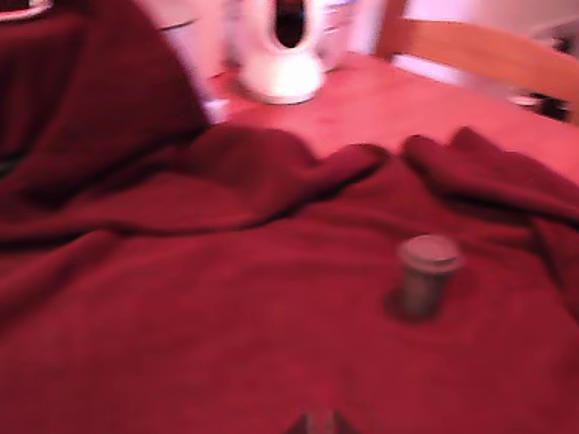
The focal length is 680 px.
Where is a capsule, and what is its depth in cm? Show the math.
Position in the image: (423, 275)
Endpoints: (430, 235), (430, 317)
Size in pixels = 317 - 235 = 82 px
Actual size ≈ 5.0 cm
Depth = focal length × actual size / size in pixels = 680 × 5.0 / 82 = 41.5 cm
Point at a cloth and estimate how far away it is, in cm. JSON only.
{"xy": [106, 370], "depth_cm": 35.9}
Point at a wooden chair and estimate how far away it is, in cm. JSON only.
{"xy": [498, 48], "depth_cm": 85.9}
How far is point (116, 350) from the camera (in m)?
0.371
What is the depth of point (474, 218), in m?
0.503
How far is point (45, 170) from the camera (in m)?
0.460
